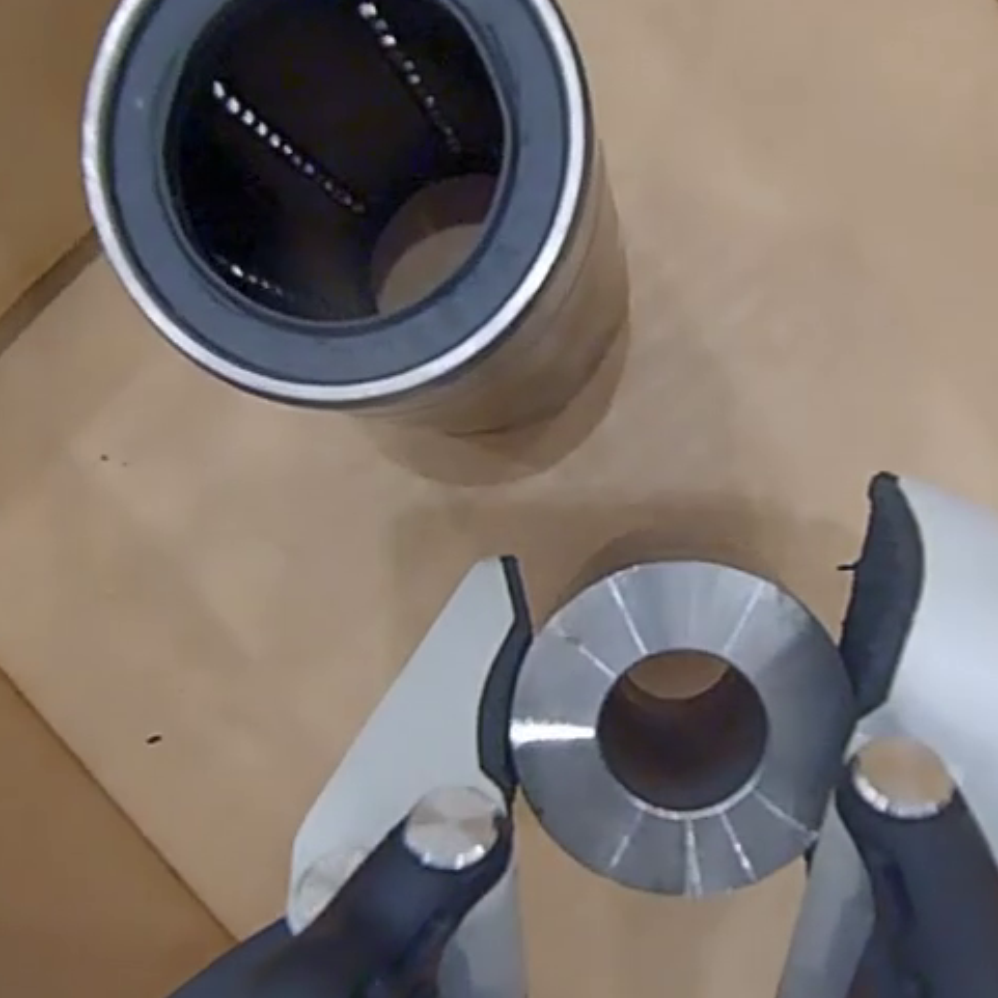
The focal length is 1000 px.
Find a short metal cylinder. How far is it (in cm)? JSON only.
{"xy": [347, 189], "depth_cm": 13.9}
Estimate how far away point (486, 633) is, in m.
0.111
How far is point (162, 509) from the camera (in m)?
0.170
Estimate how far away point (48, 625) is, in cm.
17.4
